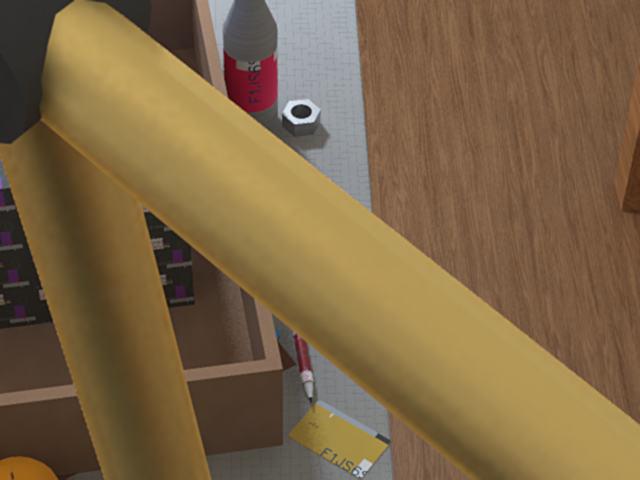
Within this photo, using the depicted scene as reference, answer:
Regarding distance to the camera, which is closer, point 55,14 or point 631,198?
point 55,14

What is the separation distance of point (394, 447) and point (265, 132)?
5.636 ft

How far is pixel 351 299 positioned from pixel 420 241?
6.646 feet

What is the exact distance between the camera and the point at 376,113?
3114mm

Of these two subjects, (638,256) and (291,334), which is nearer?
(291,334)

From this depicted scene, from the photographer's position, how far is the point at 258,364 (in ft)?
4.934

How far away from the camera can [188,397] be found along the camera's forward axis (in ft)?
4.006

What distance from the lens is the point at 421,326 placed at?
0.865 metres

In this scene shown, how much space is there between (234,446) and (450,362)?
748mm

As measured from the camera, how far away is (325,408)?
5.311 feet

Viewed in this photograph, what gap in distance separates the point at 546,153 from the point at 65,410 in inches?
67.58

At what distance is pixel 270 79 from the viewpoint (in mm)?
1822

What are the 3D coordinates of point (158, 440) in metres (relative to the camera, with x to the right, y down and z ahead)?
(-0.118, 0.146, 1.198)

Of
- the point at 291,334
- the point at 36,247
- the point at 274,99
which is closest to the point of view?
the point at 36,247

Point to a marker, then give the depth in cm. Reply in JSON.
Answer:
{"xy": [304, 365], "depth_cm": 164.0}

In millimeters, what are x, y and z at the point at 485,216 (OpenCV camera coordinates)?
(296, -42, 2937)

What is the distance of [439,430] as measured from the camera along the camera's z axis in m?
0.865

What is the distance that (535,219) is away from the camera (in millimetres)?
2934
